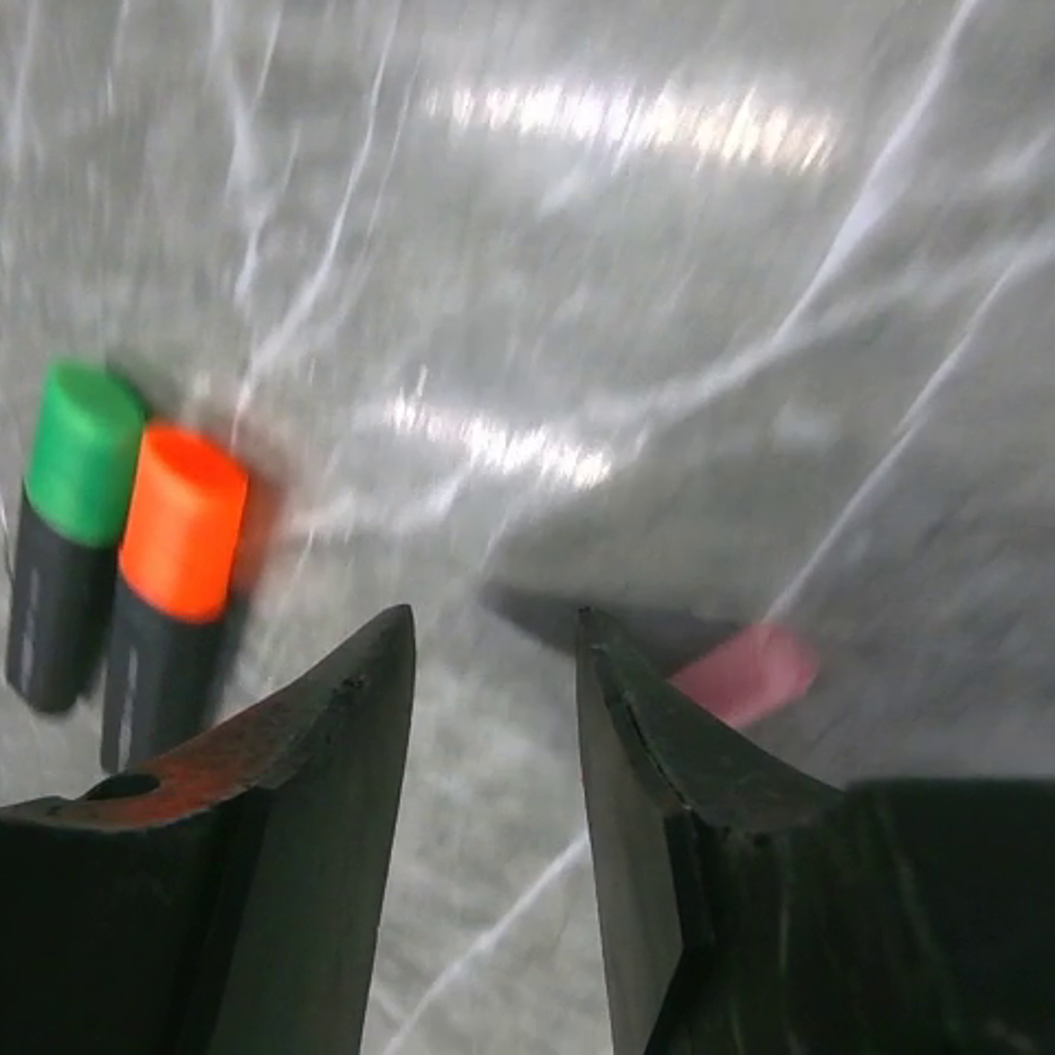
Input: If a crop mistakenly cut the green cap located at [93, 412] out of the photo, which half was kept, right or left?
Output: Right.
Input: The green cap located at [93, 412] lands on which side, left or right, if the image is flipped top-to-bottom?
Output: Left.
